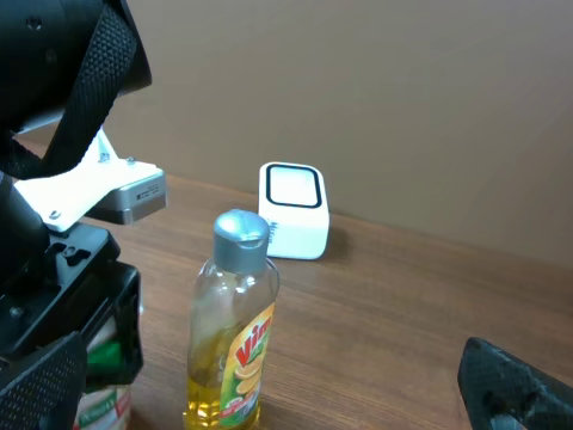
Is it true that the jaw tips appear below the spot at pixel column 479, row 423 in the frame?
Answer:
No.
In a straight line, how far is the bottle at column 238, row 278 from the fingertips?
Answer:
Something like 116 millimeters.
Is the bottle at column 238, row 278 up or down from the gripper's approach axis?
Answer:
Shift down.
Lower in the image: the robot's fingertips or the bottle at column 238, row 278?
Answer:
The robot's fingertips are lower in the image.
